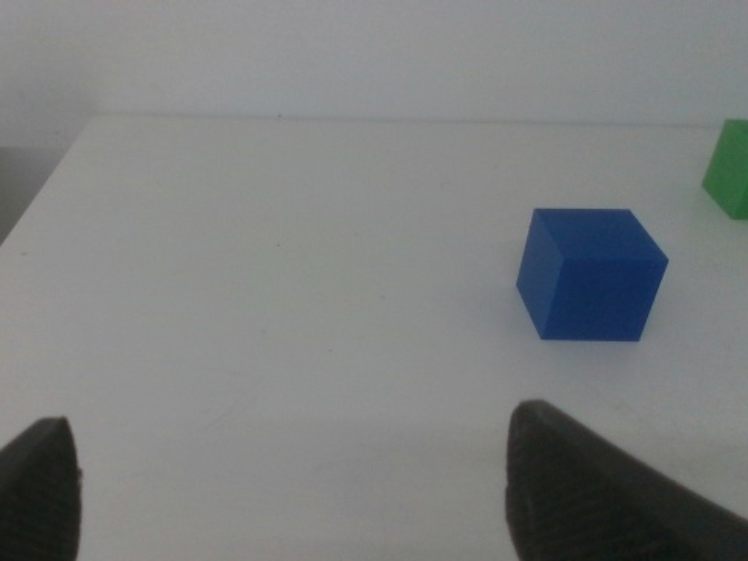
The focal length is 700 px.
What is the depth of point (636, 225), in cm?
35.9
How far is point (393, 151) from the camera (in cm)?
56.6
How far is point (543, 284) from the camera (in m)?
0.36
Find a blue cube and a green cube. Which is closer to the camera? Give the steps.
Blue cube: at (592, 257), depth: about 33.3 cm
Green cube: at (737, 184), depth: about 46.5 cm
Depths: 33.3 < 46.5
Answer: blue cube
